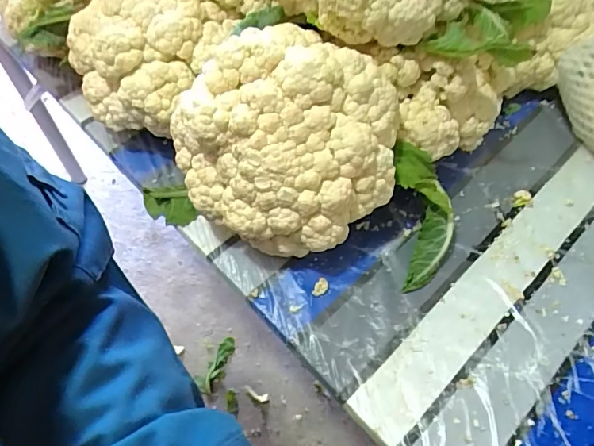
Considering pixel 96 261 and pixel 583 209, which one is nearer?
pixel 96 261

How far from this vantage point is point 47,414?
0.940 ft

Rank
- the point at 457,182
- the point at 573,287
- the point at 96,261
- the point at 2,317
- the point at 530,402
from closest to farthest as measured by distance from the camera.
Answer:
the point at 2,317
the point at 96,261
the point at 530,402
the point at 573,287
the point at 457,182

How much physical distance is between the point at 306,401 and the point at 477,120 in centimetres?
52.5

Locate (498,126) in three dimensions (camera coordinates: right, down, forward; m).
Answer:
(0.220, -0.105, 0.522)

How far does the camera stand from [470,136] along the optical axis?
458 millimetres

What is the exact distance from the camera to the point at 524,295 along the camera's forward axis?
0.423m

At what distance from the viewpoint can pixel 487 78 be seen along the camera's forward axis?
17.81 inches

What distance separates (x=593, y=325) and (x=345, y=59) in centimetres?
30.7

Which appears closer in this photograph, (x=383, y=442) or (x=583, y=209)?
(x=383, y=442)

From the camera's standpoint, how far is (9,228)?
258 mm

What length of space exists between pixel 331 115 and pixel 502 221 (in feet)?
0.717

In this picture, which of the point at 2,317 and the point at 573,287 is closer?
the point at 2,317

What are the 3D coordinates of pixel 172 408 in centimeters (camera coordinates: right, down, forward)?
(-8.2, 12.2, 31.6)

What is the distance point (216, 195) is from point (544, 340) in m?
0.299

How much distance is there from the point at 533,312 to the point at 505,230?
8.4 cm

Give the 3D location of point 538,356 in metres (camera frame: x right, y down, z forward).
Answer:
(0.199, 0.110, 0.395)

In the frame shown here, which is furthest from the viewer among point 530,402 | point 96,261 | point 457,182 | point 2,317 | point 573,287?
point 457,182

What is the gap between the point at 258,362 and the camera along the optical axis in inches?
31.56

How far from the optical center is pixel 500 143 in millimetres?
517

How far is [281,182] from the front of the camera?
1.178ft

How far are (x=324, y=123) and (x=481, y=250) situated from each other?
20.6 cm

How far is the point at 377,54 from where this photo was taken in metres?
0.411
